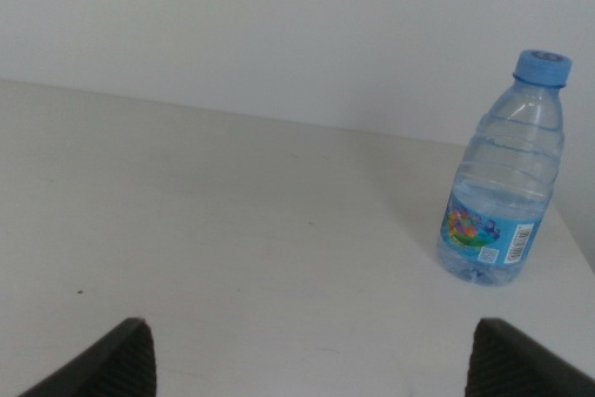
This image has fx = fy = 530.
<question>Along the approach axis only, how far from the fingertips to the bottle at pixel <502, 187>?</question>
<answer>roughly 244mm</answer>
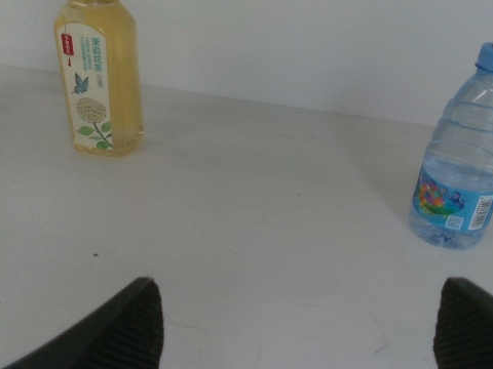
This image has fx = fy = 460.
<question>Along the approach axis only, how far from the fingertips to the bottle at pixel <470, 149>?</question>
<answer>roughly 242mm</answer>
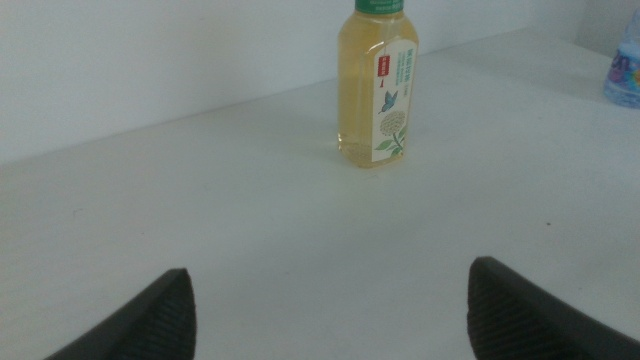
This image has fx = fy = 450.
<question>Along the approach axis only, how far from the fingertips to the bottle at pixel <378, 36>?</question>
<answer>roughly 287mm</answer>
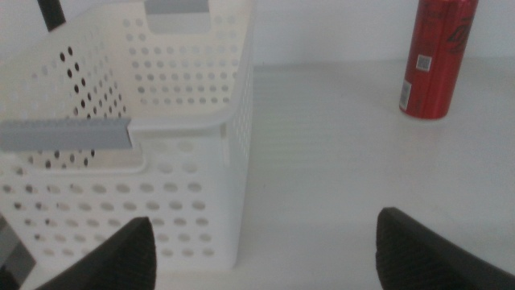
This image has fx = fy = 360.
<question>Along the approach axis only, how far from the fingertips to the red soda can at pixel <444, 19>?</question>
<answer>roughly 285mm</answer>
